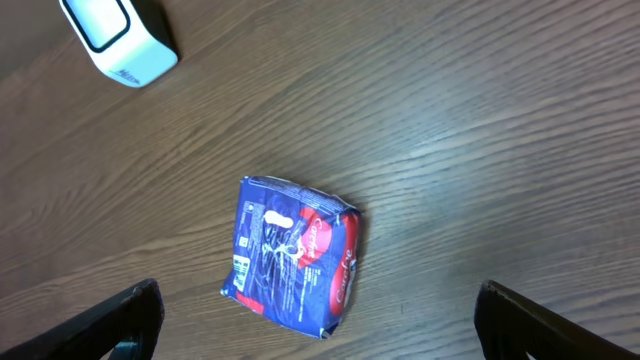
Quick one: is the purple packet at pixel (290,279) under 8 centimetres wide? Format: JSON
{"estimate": false}

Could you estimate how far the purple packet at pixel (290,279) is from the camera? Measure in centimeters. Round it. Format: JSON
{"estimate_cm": 29}

